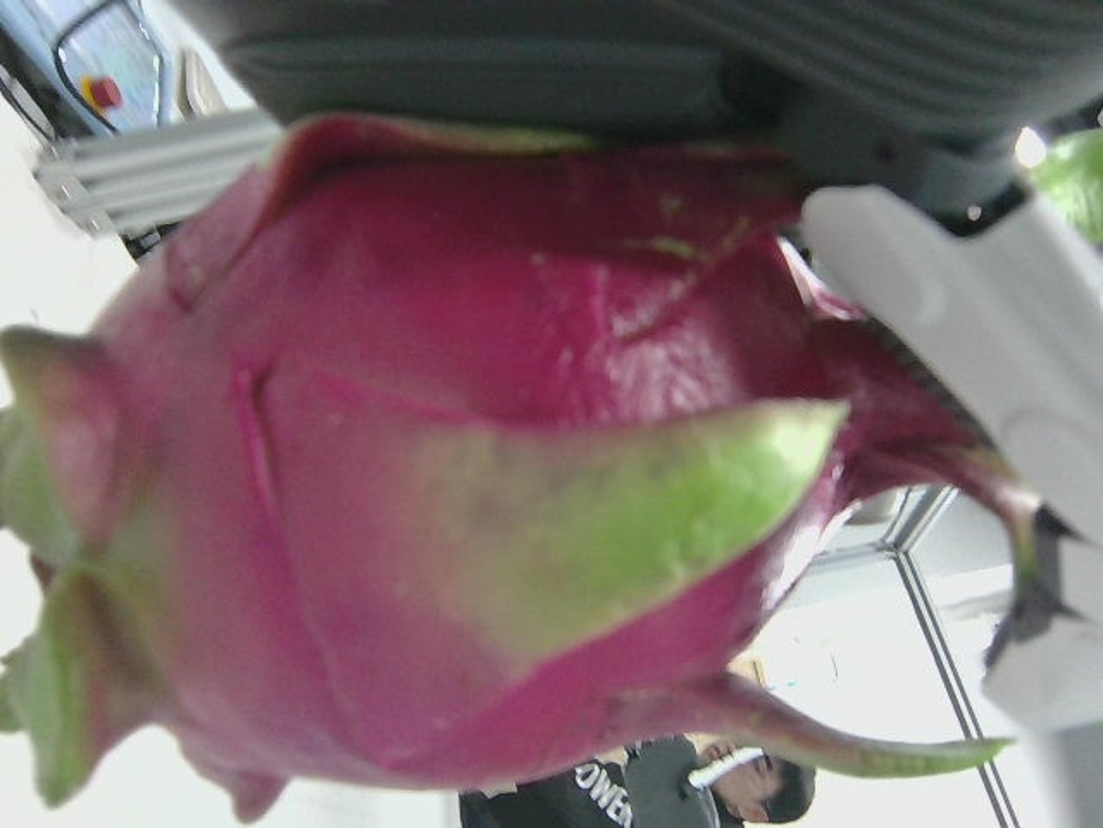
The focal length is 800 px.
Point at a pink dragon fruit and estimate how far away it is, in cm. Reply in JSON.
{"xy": [426, 478], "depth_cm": 8.7}
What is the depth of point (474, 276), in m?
0.087
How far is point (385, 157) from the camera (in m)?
0.092
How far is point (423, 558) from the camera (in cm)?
8.8
